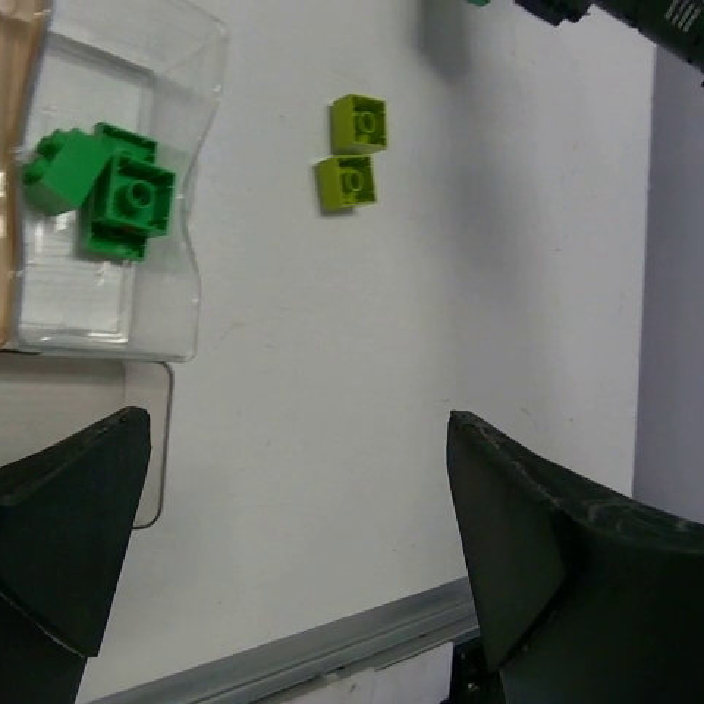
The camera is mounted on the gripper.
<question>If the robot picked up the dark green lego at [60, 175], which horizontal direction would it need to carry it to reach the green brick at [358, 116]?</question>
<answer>Right</answer>
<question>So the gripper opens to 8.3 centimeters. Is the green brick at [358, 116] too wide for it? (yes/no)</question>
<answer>No</answer>
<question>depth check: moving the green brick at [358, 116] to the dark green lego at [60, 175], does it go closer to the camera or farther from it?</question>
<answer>Closer</answer>
